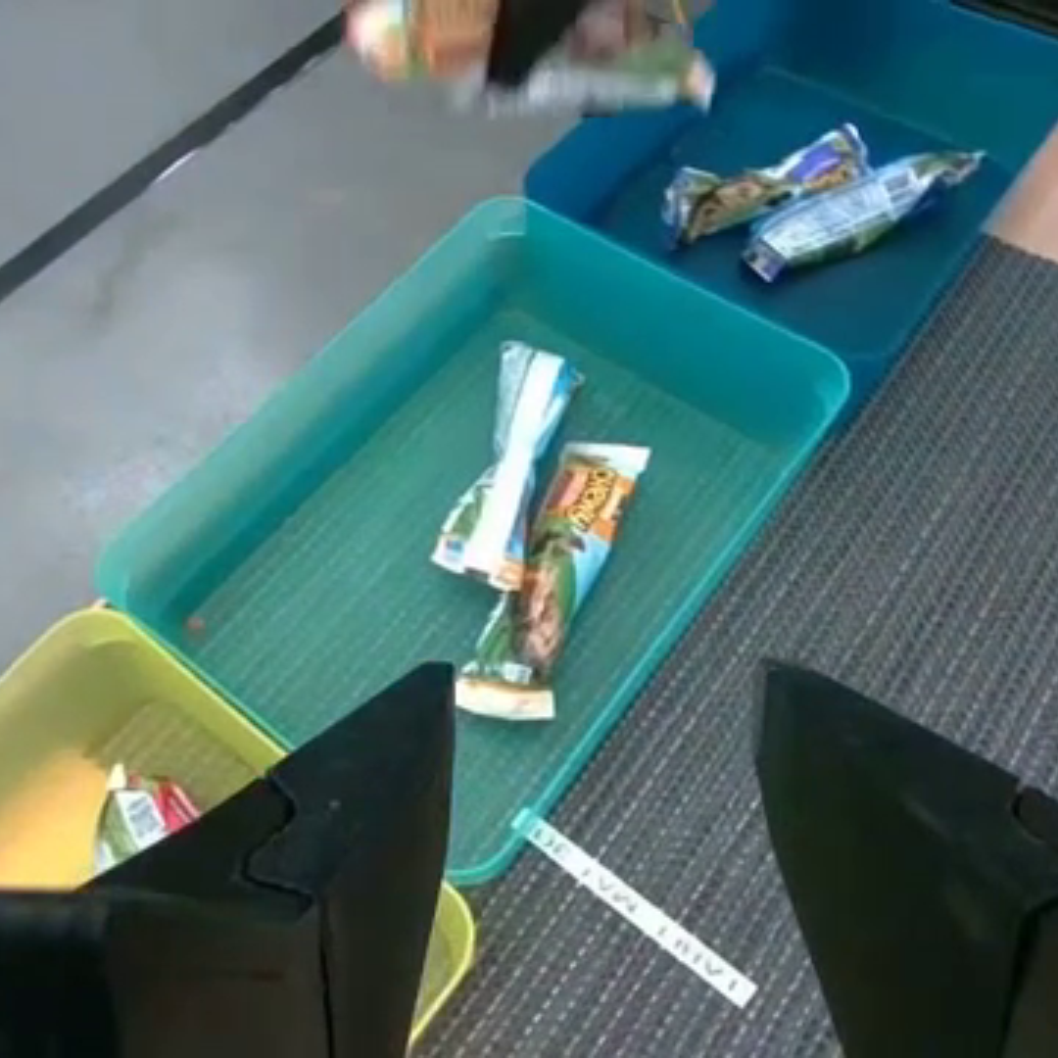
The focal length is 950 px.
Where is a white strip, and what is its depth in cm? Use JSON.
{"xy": [589, 871], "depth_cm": 35.1}
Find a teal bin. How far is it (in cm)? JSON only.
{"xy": [268, 568], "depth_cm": 41.7}
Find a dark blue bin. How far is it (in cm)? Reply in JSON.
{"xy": [909, 69], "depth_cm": 53.6}
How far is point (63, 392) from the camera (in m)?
1.541
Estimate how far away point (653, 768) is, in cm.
37.0
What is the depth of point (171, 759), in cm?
37.3
